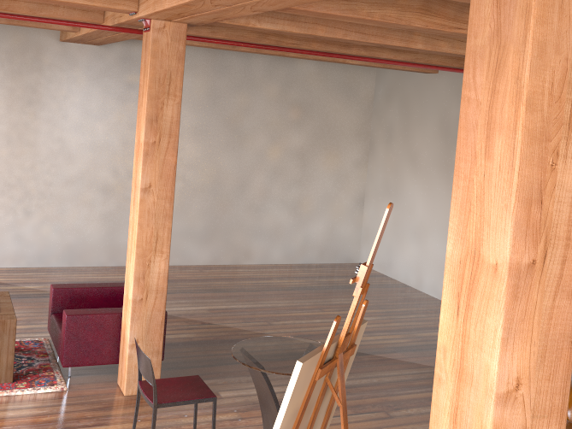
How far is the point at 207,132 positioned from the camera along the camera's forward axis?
11172 millimetres

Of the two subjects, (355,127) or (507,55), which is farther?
(355,127)

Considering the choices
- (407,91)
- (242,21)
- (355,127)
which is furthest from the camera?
(355,127)

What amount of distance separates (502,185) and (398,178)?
9.45m

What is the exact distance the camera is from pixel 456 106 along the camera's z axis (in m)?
10.2

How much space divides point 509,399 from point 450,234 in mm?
510

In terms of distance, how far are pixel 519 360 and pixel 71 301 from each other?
580 centimetres

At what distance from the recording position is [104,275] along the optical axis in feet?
34.0

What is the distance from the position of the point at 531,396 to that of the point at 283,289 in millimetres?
8219

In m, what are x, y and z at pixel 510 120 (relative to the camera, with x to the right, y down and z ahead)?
(0.64, -0.27, 2.12)

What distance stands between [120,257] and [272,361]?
664cm

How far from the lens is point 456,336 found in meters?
2.34

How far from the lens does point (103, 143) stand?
10592 millimetres

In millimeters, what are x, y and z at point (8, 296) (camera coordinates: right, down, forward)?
(-2497, 736, 7001)

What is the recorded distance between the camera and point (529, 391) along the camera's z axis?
2236 mm

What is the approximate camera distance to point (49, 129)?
10.3 m

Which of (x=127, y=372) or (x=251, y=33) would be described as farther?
(x=251, y=33)

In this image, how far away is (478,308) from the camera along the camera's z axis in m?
2.25

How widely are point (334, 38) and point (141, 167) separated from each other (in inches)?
82.3

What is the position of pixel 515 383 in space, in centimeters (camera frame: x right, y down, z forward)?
(66, 48, 221)

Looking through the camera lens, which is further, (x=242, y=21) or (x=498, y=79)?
(x=242, y=21)

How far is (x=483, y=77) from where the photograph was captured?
2.22m

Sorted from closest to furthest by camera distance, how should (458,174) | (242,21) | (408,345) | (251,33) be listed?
(458,174) → (242,21) → (251,33) → (408,345)
